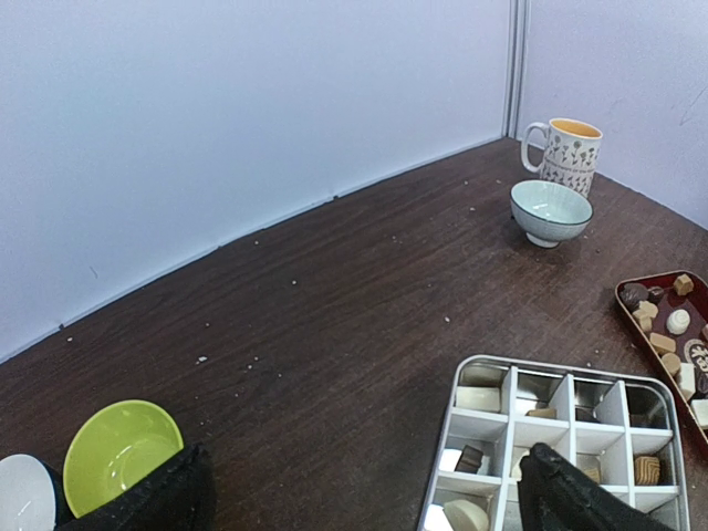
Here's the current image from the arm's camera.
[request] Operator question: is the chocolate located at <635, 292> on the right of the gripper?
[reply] yes
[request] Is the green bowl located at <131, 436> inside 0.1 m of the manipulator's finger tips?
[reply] no
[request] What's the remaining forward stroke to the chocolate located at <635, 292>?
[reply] 0.242 m
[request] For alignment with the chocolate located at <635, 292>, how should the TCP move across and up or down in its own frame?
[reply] 0.300 m right, 0.070 m down
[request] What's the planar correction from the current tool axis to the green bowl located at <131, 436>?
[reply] 0.200 m left, 0.142 m down
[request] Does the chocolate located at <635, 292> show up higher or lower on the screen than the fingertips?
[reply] higher
